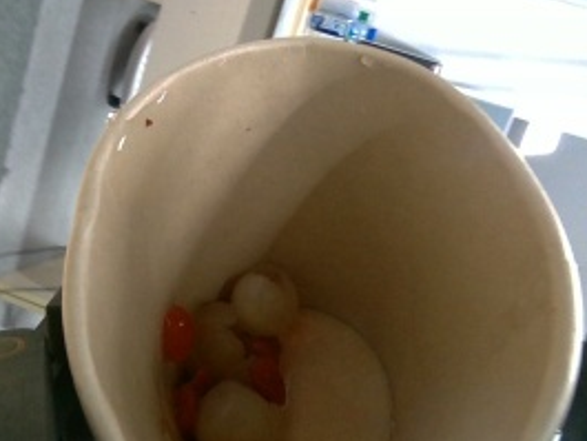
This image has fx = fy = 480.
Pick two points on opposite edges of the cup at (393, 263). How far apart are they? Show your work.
Physical span: about 7.4 cm
Edge pixels: (67, 263), (574, 263)
Span in the image = 574 - 67 = 507 px
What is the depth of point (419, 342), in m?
0.112
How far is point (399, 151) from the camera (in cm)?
9.8
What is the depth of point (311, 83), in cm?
9.5
